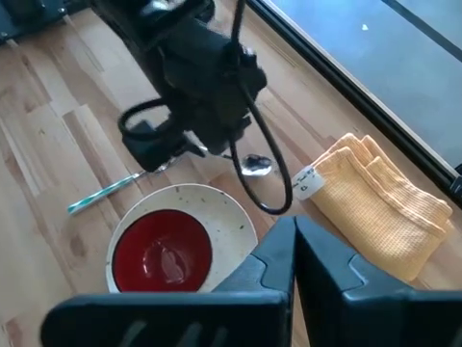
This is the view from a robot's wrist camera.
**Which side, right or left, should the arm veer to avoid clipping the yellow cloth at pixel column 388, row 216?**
left

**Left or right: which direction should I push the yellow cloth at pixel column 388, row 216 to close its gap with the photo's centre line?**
left

